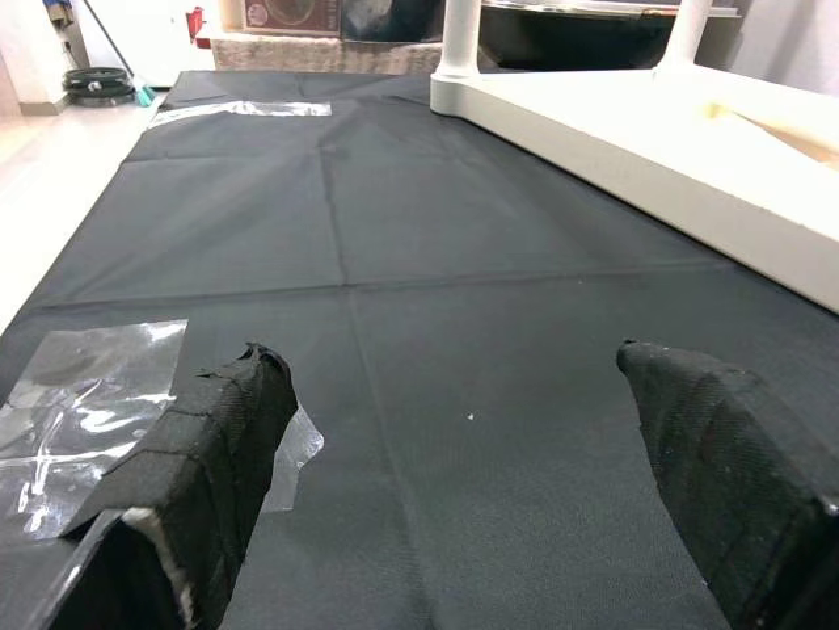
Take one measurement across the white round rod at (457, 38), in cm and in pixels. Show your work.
Physical size ≈ 3.6 cm
Endpoints: (443, 37), (477, 40)
Size in the image = √((477 − 443)² + (40 − 37)²) = 34 px
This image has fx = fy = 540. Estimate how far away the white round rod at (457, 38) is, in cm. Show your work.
Distance from the camera = focal length × physical size ÷ size in the image = 540 × 3.6 ÷ 34 = 57.2 cm
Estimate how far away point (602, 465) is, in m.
0.188
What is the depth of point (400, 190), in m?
0.381
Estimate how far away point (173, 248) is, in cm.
29.1
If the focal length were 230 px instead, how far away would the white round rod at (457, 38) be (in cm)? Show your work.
Distance from the camera = focal length × physical size ÷ size in the image = 230 × 3.6 ÷ 34 = 24.4 cm
